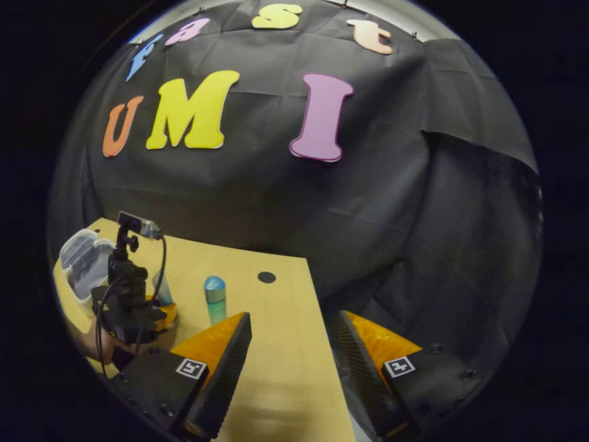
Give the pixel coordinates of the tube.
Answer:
(163,291)

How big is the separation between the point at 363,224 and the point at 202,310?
640mm

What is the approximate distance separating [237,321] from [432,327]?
87.7cm

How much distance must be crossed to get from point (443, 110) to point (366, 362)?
40.30 inches

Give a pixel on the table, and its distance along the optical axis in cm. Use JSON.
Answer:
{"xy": [282, 355], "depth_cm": 33.9}

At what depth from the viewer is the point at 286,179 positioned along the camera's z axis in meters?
0.655

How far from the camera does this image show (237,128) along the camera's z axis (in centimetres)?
57.4

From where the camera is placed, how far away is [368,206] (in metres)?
0.744

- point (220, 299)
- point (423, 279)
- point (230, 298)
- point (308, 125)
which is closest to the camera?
point (220, 299)

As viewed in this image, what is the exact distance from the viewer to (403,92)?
0.611 meters

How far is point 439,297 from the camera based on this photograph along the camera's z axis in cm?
61.8

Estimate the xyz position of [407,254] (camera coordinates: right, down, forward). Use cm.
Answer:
(50.4, 16.7, 81.4)

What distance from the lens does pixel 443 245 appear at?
0.658 meters

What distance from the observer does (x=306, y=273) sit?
0.664 meters

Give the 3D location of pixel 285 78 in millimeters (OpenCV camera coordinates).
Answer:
(-31, -540, 531)

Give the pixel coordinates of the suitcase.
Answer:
(82,260)

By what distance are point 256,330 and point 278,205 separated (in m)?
0.448

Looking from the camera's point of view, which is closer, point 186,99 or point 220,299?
point 220,299

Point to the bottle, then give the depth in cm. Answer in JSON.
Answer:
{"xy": [215, 301], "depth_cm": 32.0}

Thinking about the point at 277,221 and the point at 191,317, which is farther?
the point at 277,221

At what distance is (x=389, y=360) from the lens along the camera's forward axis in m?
0.064
